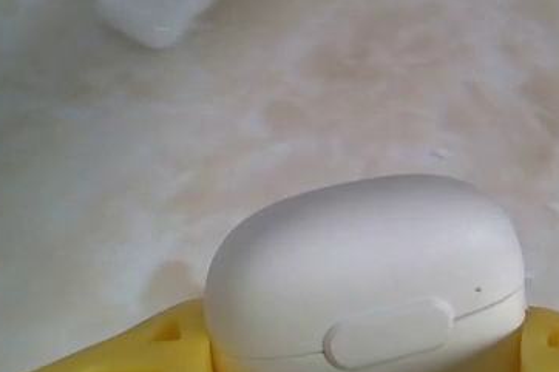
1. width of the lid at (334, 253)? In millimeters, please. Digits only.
17
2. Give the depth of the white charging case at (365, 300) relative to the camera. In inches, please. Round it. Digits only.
3
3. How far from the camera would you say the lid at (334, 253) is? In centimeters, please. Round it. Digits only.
8
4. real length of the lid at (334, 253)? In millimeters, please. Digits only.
42
